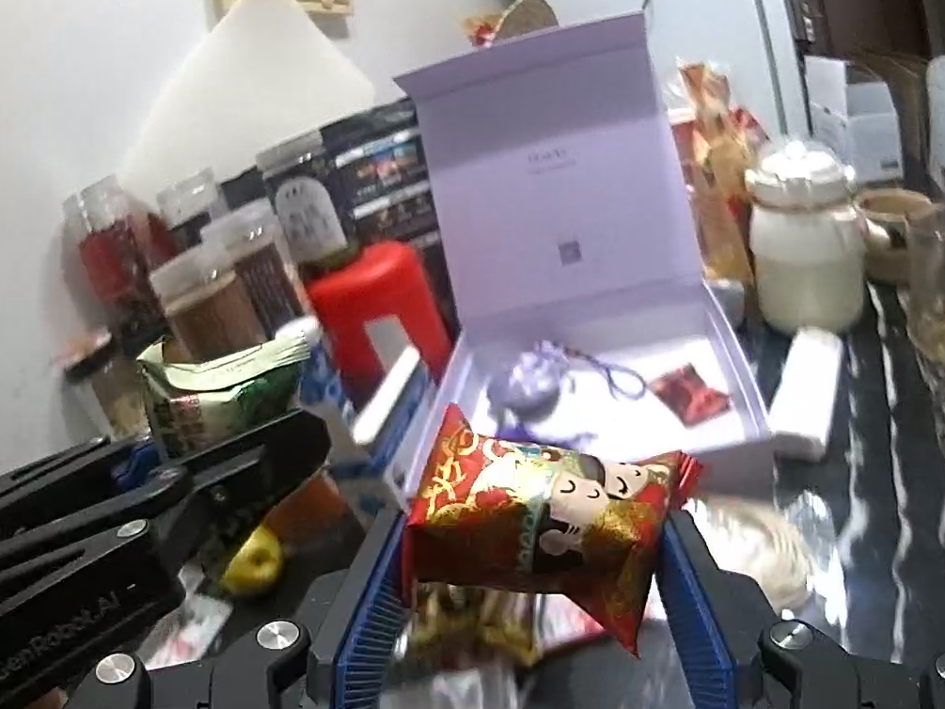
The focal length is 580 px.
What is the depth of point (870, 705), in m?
0.06
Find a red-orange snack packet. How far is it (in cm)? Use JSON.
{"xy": [518, 517], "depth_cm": 10.7}
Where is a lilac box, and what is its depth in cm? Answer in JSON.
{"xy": [559, 199], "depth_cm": 49.1}
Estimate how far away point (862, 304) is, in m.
0.48
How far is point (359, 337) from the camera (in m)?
0.44
